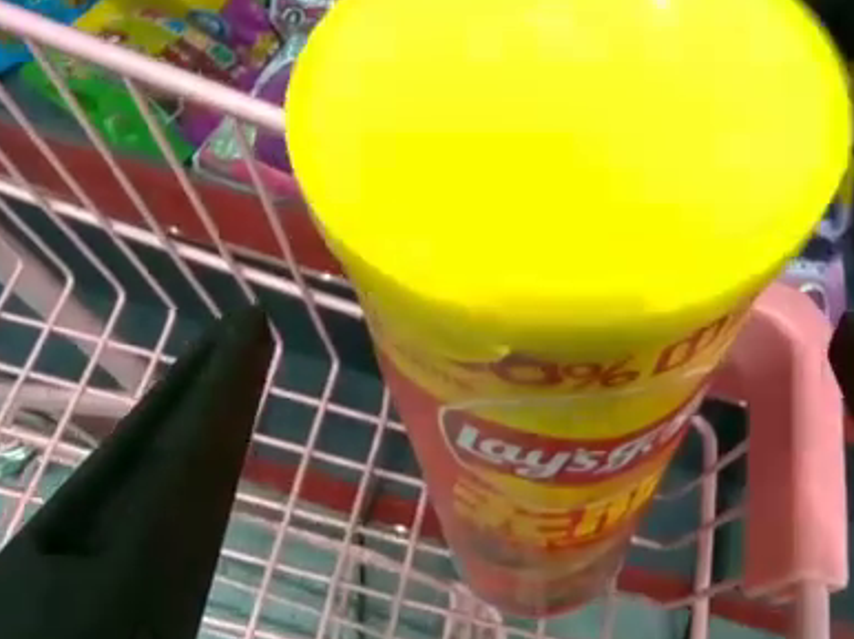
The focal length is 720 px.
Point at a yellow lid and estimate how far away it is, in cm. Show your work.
Pixel: (569, 113)
Opposite edges: (288, 142), (850, 142)
Apparent span = 850 - 288 = 562 px
Real span ≈ 6.8 cm
Distance from the camera = focal length * real span / apparent span = 720 * 6.8 / 562 = 8.7 cm
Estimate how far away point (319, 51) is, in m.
0.089
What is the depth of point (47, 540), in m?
0.080
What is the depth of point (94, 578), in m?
0.075
